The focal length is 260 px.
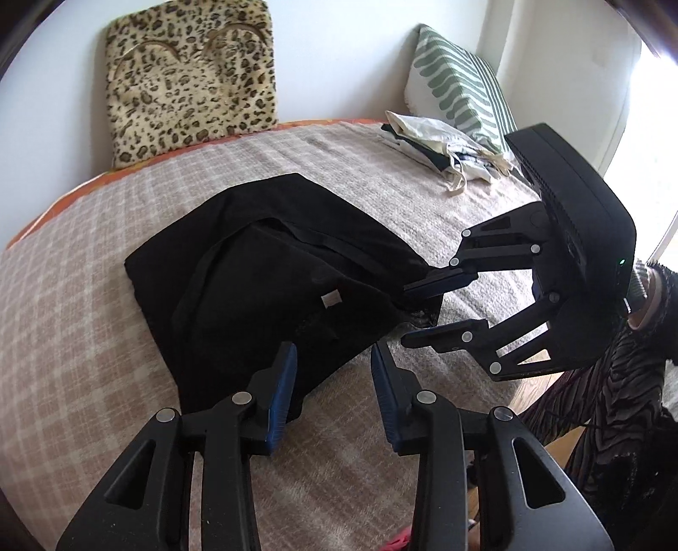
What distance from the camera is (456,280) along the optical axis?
0.17 metres

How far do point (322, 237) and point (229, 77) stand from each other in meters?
0.46

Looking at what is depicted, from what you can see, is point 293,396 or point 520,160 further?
point 293,396

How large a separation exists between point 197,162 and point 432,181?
0.40m

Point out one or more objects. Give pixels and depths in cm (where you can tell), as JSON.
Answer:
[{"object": "leopard-print cushion", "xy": [190, 80], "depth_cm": 34.4}, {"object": "green-striped pillow", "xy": [461, 85], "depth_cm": 60.2}, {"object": "black garment", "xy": [271, 271], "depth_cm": 18.6}, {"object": "checked beige blanket", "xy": [76, 321]}]

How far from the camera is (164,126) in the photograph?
36.2 cm

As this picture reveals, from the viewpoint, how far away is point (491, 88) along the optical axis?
0.75m

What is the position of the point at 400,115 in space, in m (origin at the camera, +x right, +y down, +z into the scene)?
(0.144, -0.358, 0.473)

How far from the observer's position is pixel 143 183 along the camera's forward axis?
1.012 feet

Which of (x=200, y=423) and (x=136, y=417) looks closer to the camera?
(x=200, y=423)

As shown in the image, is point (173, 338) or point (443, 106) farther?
point (443, 106)

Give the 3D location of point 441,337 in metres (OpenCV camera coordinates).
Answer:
(0.069, 0.036, 0.155)

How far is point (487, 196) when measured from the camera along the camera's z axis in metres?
0.42

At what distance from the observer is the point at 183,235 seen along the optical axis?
22.1 cm

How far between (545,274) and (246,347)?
0.628 feet

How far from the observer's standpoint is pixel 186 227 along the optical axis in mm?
225

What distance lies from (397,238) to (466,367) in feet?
0.43

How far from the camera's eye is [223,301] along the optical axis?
0.17 meters
